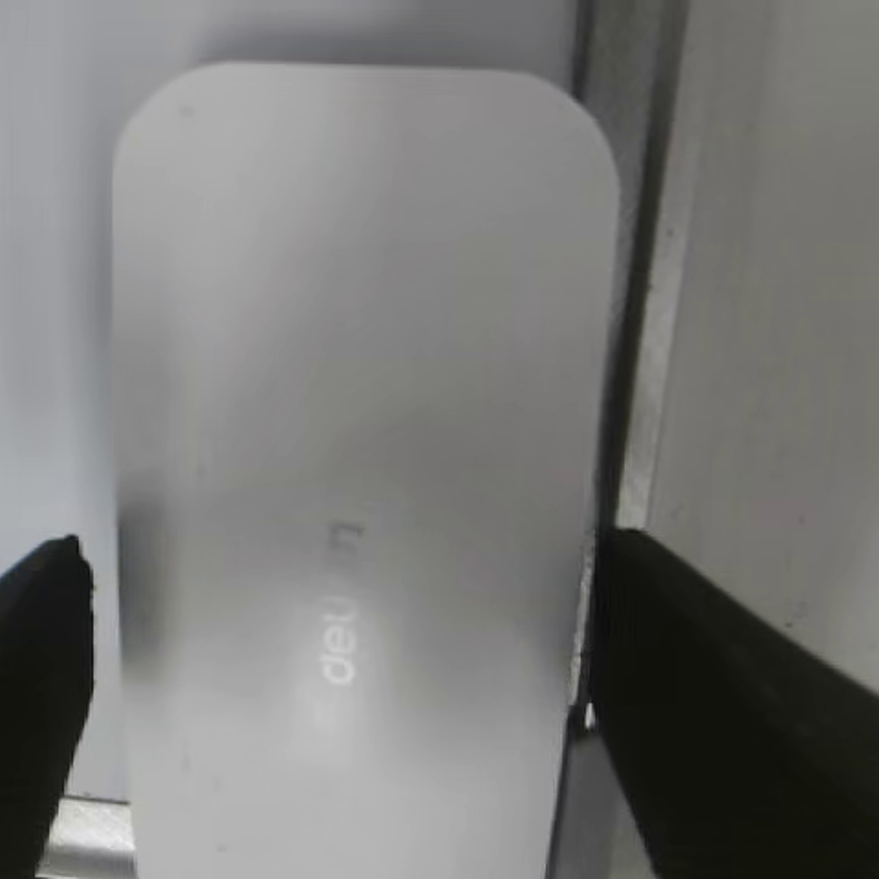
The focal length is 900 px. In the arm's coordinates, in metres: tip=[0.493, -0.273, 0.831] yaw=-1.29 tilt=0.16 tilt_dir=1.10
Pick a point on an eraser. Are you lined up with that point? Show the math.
Eraser: at (361, 475)
Spot straight below the gripper: (340, 583)
Offset right in the image ≈ 0.002 m
Offset up in the image ≈ 0.015 m
Image right, in the arm's axes = (cos(yaw), sin(yaw)) = (cos(-1.29), sin(-1.29)) = (0.277, -0.961)
Image up, in the arm's axes = (-sin(yaw), cos(yaw)) = (0.961, 0.277)
Move = offset right * image right + offset up * image up = 0.002 * (0.277, -0.961) + 0.015 * (0.961, 0.277) = (0.015, 0.002) m
Target = tip + move = (0.493, -0.273) + (0.015, 0.002) = (0.508, -0.271) m
Distance to move = sqrt(0.015^2 + 0.002^2) = 0.015 m
Lined up (within 0.02 m)? 0.015 < 0.02, so yes
